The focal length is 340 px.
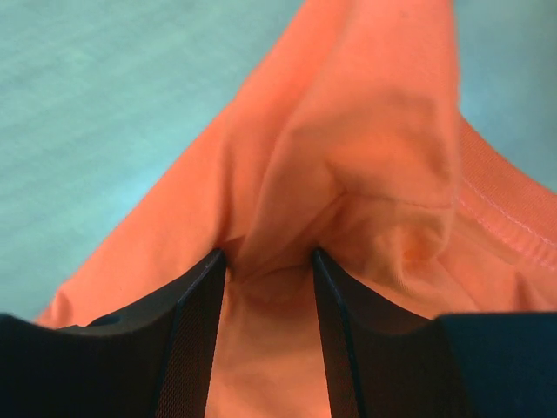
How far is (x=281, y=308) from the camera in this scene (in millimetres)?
154

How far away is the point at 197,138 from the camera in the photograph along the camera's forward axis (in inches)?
5.90

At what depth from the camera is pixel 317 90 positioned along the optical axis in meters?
0.13

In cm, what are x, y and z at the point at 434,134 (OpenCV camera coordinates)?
(5.8, -2.9, 12.7)

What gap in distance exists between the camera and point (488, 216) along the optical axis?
13.7 centimetres

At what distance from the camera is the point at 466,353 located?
0.03 metres

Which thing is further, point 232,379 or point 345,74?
point 232,379

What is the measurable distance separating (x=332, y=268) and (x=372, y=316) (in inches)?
1.64

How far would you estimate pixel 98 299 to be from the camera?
0.545 ft

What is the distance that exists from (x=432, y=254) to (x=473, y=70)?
74mm

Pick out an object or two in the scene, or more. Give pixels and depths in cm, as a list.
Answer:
- stitched hem [505, 218]: 13.7 cm
- worktop [104, 104]: 15.4 cm
- orange t-shirt [374, 131]: 13.1 cm

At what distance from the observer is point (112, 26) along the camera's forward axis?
0.483ft

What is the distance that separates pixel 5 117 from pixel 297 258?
15.4 cm

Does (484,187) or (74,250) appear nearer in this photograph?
(484,187)

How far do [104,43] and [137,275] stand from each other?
4.15 inches

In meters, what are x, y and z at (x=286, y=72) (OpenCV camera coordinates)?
(0.002, -0.056, 0.137)

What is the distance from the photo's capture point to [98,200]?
0.535 ft
